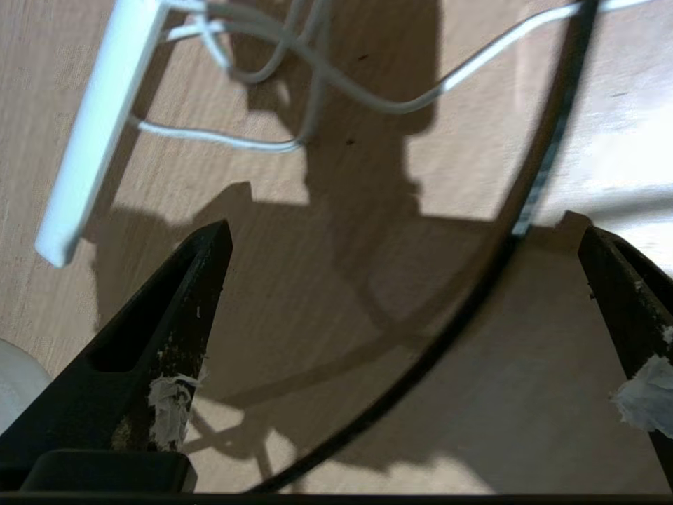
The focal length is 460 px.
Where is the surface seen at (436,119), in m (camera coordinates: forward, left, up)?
(0.144, -0.032, 0.043)

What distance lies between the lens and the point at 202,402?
8.42 inches

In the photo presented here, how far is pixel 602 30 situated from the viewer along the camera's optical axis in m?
0.124

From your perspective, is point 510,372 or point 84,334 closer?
point 510,372

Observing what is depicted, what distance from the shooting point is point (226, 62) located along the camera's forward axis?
16.4 cm

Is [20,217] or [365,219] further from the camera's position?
[20,217]

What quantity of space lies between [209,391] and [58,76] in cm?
14.8

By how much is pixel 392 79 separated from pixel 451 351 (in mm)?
97

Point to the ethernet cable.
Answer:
(486, 283)

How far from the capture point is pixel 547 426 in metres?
0.157

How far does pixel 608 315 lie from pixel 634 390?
0.023m

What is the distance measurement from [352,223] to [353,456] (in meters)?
0.101

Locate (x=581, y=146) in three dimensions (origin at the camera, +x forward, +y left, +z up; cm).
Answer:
(13.2, -7.4, 3.2)

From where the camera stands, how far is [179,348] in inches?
3.41

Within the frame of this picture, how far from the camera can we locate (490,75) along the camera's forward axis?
0.135 metres

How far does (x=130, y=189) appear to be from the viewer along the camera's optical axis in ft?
0.641

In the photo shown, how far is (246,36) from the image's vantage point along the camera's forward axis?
0.158m

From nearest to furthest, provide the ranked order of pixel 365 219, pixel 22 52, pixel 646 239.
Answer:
1. pixel 646 239
2. pixel 365 219
3. pixel 22 52
